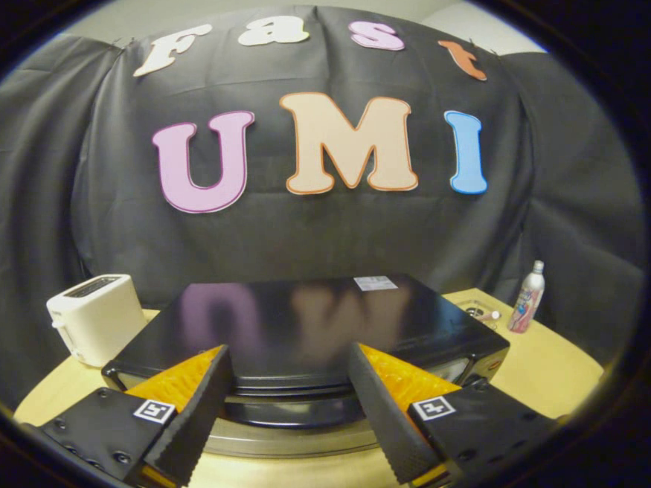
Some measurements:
- At which pixel can you see a black cloth wall, and how far away, in cm?
- [291, 230], 60.8cm
- The surface at [124, 323] or the glossy black box-shaped toaster oven at [306, 327], farther from camera?
- Looks like the surface at [124, 323].
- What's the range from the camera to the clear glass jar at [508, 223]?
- The camera can't see the clear glass jar from here.
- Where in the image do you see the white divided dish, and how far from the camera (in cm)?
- I'd need a view that shows the white divided dish, and this one doesn't.
